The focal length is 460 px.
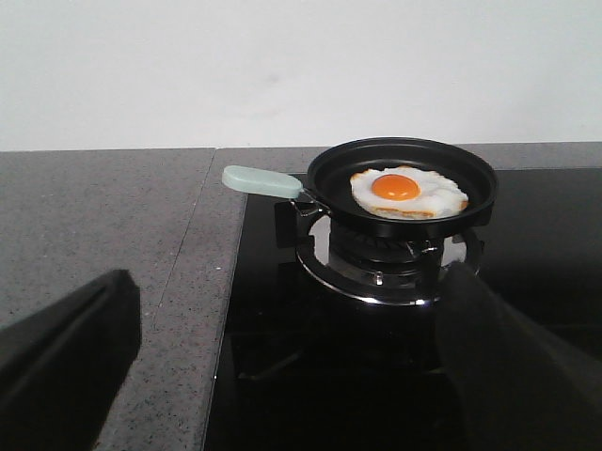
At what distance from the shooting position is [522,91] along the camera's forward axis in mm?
672

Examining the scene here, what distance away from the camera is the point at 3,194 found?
58.5 centimetres

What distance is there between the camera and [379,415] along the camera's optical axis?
0.993 feet

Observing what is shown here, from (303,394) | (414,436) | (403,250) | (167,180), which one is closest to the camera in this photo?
(414,436)

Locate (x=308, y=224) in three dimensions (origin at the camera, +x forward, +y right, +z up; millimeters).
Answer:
(469, 7, -20)

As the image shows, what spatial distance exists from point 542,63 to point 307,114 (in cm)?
33.6

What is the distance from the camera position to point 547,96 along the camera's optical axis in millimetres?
677

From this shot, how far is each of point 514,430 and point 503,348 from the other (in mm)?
13

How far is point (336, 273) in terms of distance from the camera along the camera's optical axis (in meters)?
0.415

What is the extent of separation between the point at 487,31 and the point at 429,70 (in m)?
0.088

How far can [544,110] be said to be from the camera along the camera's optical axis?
68.8 cm

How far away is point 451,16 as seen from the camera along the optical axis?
61.5cm

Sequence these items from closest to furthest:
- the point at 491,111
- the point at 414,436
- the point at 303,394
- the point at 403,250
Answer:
1. the point at 414,436
2. the point at 303,394
3. the point at 403,250
4. the point at 491,111

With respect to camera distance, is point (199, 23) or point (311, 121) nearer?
point (199, 23)

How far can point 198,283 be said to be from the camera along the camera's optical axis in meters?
0.429

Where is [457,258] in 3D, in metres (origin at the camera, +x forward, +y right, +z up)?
(0.439, 0.148, -0.051)

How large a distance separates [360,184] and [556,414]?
1.214 feet

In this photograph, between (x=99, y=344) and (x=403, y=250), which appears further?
(x=403, y=250)

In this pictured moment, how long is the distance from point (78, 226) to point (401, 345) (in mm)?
372

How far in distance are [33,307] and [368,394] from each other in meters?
0.293

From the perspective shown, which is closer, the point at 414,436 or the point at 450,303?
the point at 450,303

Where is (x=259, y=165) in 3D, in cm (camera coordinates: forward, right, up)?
(65.2, -6.0, 5.5)

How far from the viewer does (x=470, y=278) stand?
96 mm
